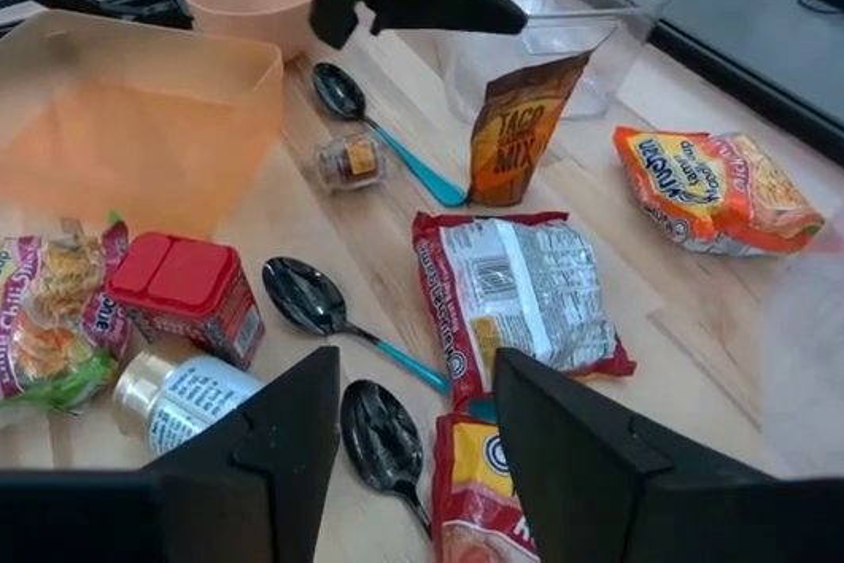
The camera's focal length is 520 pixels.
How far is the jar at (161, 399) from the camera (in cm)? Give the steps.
Physical span ≈ 5.4 cm
Edge pixels: (131, 423), (217, 358)
Apparent span = √((217 - 131)² + (423 - 358)²) = 108 px
Depth = focal length × physical span / apparent span = 520 × 5.4 / 108 = 26.0 cm
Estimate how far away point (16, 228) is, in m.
0.414
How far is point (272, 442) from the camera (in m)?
0.065
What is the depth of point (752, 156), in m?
0.372
